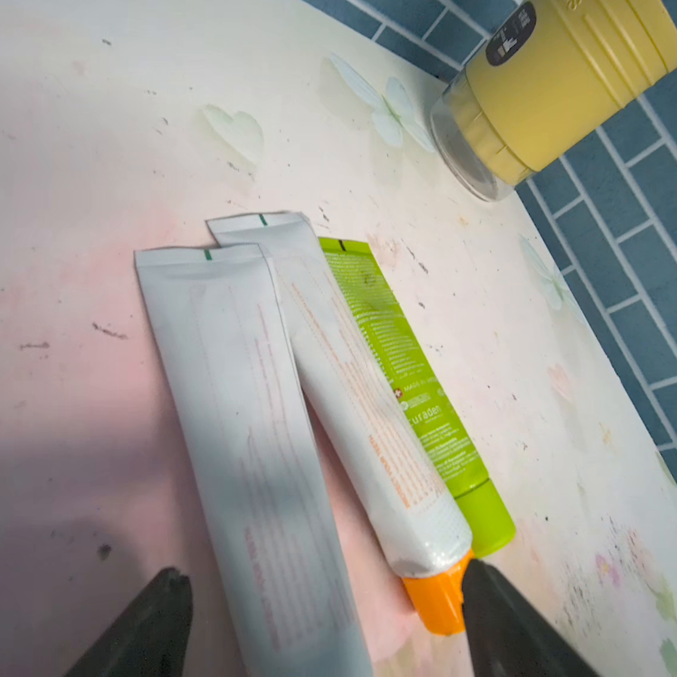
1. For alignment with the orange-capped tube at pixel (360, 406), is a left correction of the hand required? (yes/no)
No.
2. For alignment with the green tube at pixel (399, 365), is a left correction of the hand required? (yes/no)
No.
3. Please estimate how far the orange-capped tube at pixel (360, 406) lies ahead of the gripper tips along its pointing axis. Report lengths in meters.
0.064 meters.
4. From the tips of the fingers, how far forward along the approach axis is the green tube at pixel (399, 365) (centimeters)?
9.8 centimeters.
